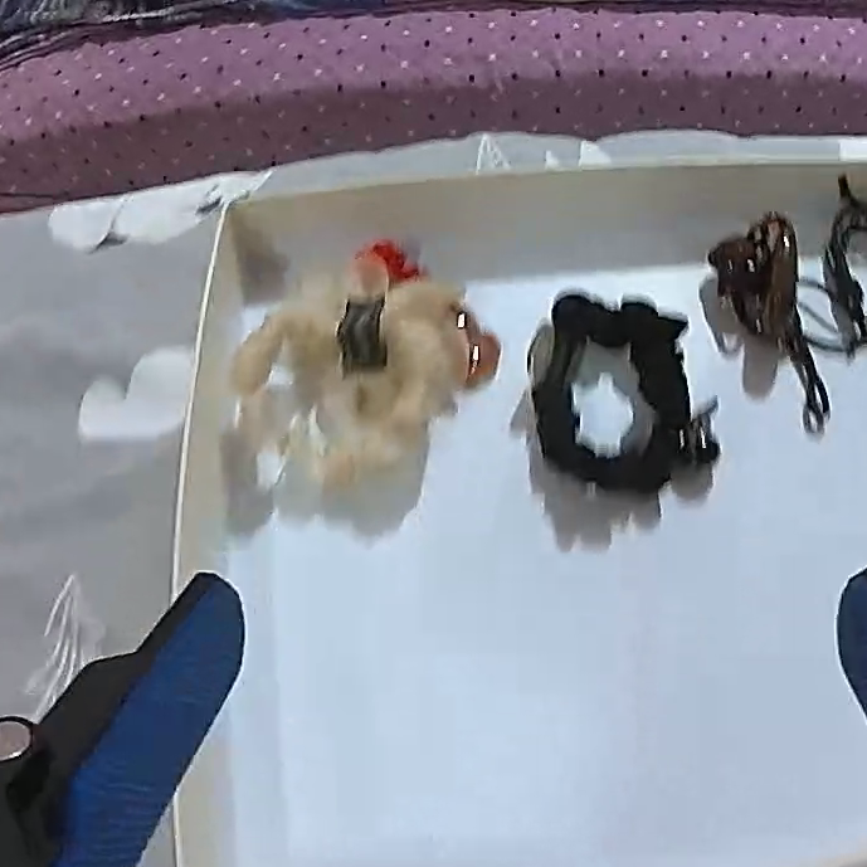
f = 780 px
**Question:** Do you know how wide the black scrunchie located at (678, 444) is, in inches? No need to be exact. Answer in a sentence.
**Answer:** I'd say 2 inches.

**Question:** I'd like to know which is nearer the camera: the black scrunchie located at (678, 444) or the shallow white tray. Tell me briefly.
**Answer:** The shallow white tray, by the look of it.

